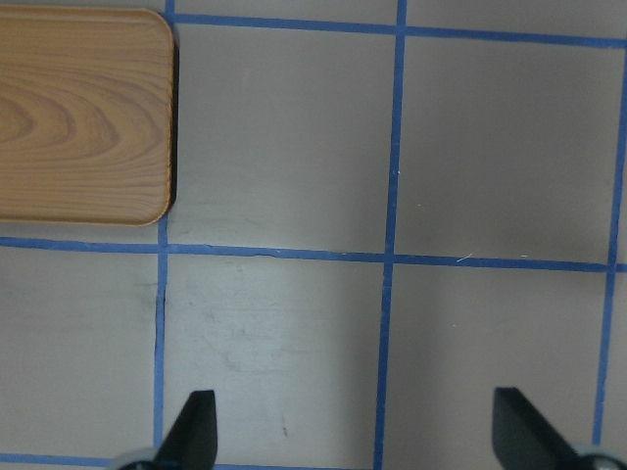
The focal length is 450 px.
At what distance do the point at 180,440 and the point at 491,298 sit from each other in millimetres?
435

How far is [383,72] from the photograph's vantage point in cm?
47.5

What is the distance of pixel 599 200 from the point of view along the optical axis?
0.485 metres

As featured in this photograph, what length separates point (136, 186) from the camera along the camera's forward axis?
475 millimetres

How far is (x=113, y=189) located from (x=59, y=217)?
6.5 cm

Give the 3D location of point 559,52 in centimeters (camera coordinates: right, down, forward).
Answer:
(25.5, -19.2, 47.6)

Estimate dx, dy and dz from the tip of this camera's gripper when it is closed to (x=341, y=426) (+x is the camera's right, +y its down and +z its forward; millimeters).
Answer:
(14, 152, 335)

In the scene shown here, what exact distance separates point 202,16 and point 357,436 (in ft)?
1.567

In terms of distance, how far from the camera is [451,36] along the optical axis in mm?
474

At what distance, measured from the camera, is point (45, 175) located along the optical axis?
0.475 metres

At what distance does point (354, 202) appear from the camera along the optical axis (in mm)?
482

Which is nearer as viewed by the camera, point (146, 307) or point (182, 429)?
point (182, 429)

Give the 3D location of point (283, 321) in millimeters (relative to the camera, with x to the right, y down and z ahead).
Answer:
(-37, 94, 488)

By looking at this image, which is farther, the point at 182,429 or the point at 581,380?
the point at 581,380

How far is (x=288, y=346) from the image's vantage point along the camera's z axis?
490mm

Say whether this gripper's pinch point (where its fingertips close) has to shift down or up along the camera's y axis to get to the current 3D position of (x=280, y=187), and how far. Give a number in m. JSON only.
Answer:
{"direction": "up", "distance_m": 0.108}

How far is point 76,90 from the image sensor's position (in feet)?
1.543

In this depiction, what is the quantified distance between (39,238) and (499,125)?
19.77 inches

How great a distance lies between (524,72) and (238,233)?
0.347 meters

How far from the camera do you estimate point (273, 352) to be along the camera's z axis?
0.490m

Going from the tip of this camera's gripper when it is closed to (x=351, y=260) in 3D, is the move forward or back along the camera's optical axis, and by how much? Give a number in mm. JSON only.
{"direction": "forward", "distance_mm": 325}

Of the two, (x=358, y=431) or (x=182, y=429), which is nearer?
(x=182, y=429)

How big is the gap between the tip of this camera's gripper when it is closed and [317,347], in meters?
0.336

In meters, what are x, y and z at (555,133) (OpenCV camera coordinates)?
(0.253, -0.107, 0.481)

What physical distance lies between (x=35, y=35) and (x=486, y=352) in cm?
58.2
